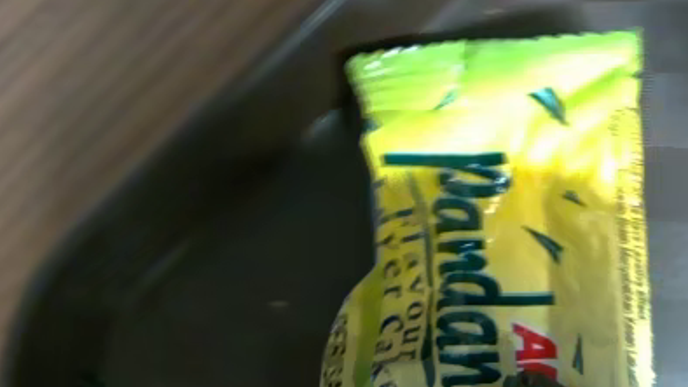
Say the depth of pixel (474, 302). 0.091 m
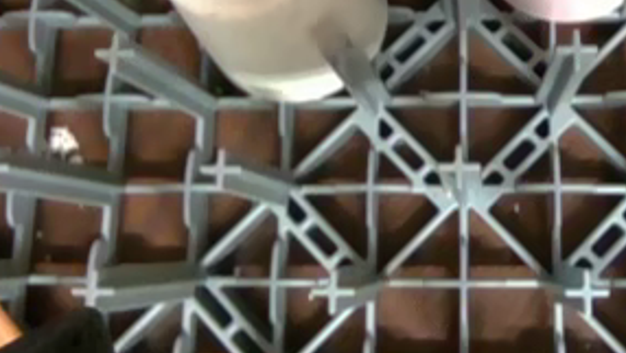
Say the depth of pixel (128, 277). 0.274 m
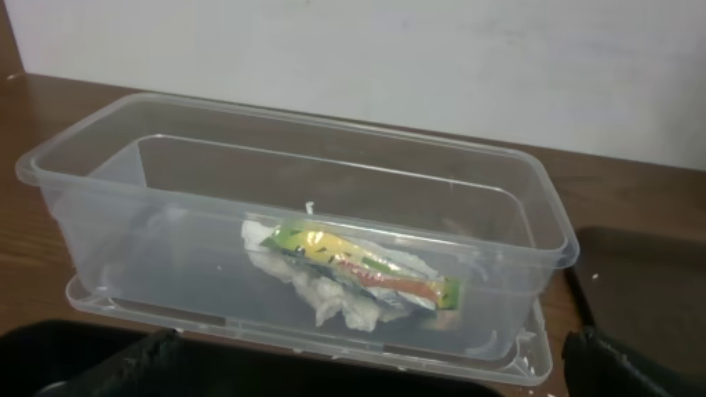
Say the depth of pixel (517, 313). 0.272 m
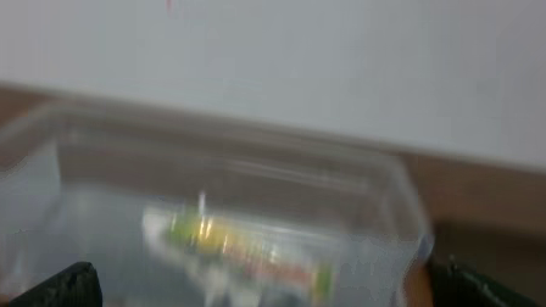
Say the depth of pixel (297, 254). 0.264 m
